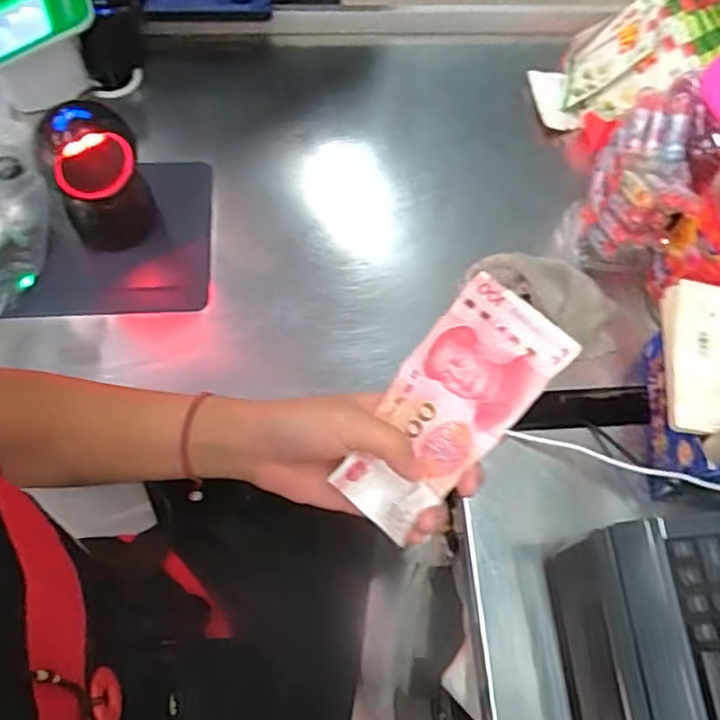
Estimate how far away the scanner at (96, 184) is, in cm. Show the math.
Edges: (70, 101), (119, 251)
Actual size ≈ 15.9 cm
Size in pixels = √((119 − 70)² + (251 − 101)²) = 158 px
Focal length ≈ 650 px
Distance from the camera = focal length × actual size / size in pixels = 650 × 15.9 / 158 = 65.4 cm
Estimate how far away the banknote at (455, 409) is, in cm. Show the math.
Edges: (535, 308), (354, 507)
Actual size ≈ 15.5 cm
Size in pixels = √((535 − 354)² + (507 − 308)²) = 269 px
Distance from the camera = focal length × actual size / size in pixels = 650 × 15.5 / 269 = 37.5 cm
